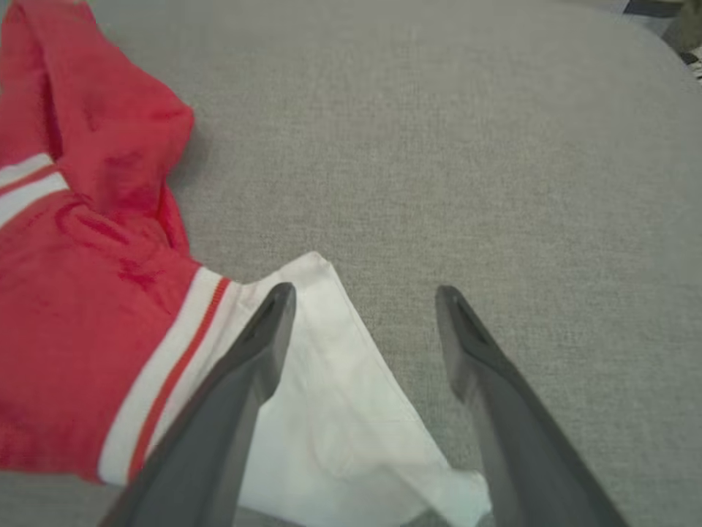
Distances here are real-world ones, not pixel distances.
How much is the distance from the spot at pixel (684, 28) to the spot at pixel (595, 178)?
approx. 50.7 centimeters
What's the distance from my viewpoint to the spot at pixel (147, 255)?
approx. 14.5 centimeters
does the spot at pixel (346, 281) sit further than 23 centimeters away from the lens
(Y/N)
N
